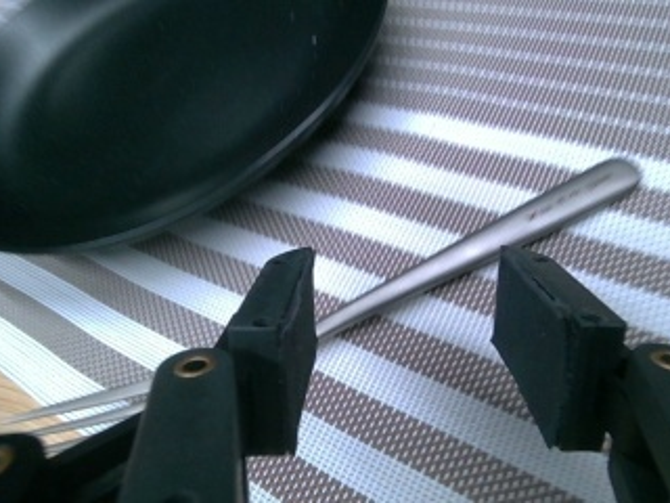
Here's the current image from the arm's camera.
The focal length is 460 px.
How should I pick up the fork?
Grip it across the middle of its handle and lift it gently straight up.
How far off is the black plate seen at 135,103 from whoever took this picture, in millimetres?
approximately 212 millimetres
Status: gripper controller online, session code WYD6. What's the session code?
The session code is WYD6.
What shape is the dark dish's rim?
The visible part of its rim is smoothly curved.
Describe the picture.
A black gripper is held over a metal fork on a brown and white striped mat, with part of a dark dish at the upper left.
